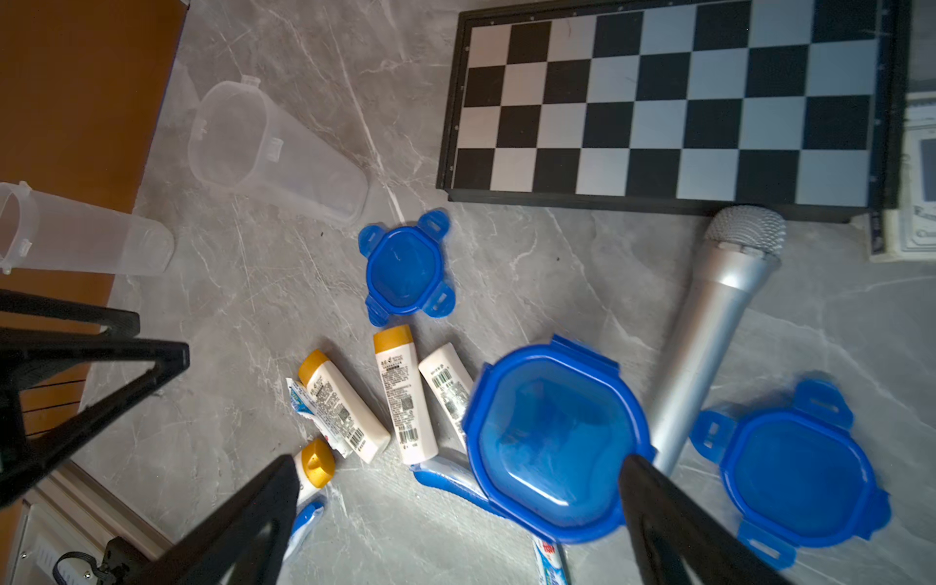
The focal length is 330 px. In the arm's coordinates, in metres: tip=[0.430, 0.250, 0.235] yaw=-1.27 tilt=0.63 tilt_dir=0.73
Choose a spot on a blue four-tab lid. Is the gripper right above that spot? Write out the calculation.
Blue four-tab lid: at (797, 474)
Where the gripper would land: (502, 409)
Offset right in the image ≈ 0.187 m
Offset up in the image ≈ -0.057 m
Image right, in the arm's axes = (cos(yaw), sin(yaw)) = (cos(-1.27), sin(-1.27)) = (0.296, -0.955)
Image up, in the arm's axes = (-sin(yaw), cos(yaw)) = (0.955, 0.296)
Move = offset right × image right + offset up × image up = 0.187 × (0.296, -0.955) + (-0.057) × (0.955, 0.296) = (0.001, -0.195) m
Target = tip + move = (0.430, 0.250) + (0.001, -0.195) = (0.431, 0.055) m
Length of the move = √(0.001² + (-0.195)²) = 0.195 m
Lined up (within 0.02 m)? 0.195 ≥ 0.02, so no
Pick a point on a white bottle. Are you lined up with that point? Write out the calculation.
White bottle: at (395, 348)
Where the gripper would land: (502, 409)
Offset right in the image ≈ -0.125 m
Offset up in the image ≈ 0.017 m
Image right, in the arm's axes = (cos(yaw), sin(yaw)) = (cos(-1.27), sin(-1.27)) = (0.296, -0.955)
Image up, in the arm's axes = (-sin(yaw), cos(yaw)) = (0.955, 0.296)
Move = offset right × image right + offset up × image up = -0.125 × (0.296, -0.955) + 0.017 × (0.955, 0.296) = (-0.021, 0.124) m
Target = tip + move = (0.430, 0.250) + (-0.021, 0.124) = (0.409, 0.374) m
Length of the move = √((-0.021)² + 0.124²) = 0.126 m
Lined up (within 0.02 m)? 0.126 ≥ 0.02, so no
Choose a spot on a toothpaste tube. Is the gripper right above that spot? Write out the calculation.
Toothpaste tube: at (336, 441)
Where the gripper would land: (502, 409)
Offset right in the image ≈ -0.193 m
Offset up in the image ≈ -0.074 m
Image right, in the arm's axes = (cos(yaw), sin(yaw)) = (cos(-1.27), sin(-1.27)) = (0.296, -0.955)
Image up, in the arm's axes = (-sin(yaw), cos(yaw)) = (0.955, 0.296)
Move = offset right × image right + offset up × image up = -0.193 × (0.296, -0.955) + (-0.074) × (0.955, 0.296) = (-0.128, 0.162) m
Target = tip + move = (0.430, 0.250) + (-0.128, 0.162) = (0.302, 0.412) m
Length of the move = √((-0.128)² + 0.162²) = 0.206 m
Lined up (within 0.02 m)? 0.206 ≥ 0.02, so no
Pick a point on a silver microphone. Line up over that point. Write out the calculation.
Silver microphone: at (736, 261)
Where the gripper would land: (502, 409)
Offset right in the image ≈ 0.145 m
Offset up in the image ≈ 0.082 m
Image right, in the arm's axes = (cos(yaw), sin(yaw)) = (cos(-1.27), sin(-1.27)) = (0.296, -0.955)
Image up, in the arm's axes = (-sin(yaw), cos(yaw)) = (0.955, 0.296)
Move = offset right × image right + offset up × image up = 0.145 × (0.296, -0.955) + 0.082 × (0.955, 0.296) = (0.121, -0.114) m
Target = tip + move = (0.430, 0.250) + (0.121, -0.114) = (0.551, 0.136) m
Length of the move = √(0.121² + (-0.114)²) = 0.166 m
Already lined up (within 0.02 m)? 0.166 ≥ 0.02, so no
